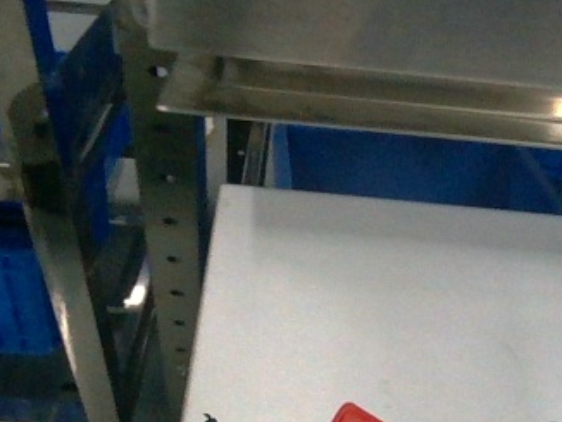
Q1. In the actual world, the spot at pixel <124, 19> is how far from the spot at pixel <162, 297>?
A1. The distance is about 314 millimeters.

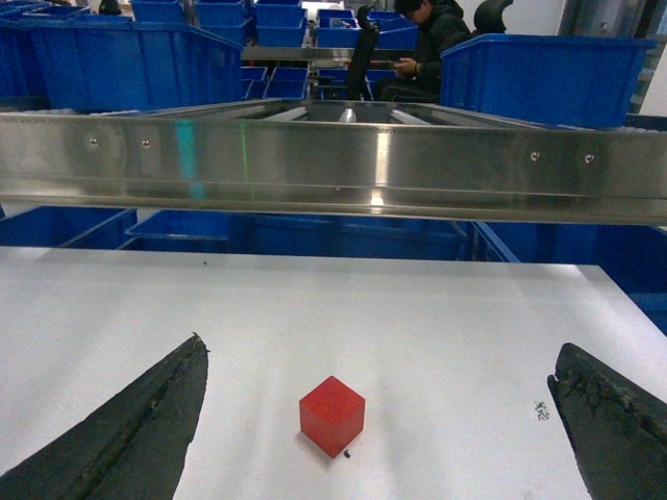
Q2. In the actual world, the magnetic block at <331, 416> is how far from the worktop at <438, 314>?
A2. The distance is about 199 millimeters.

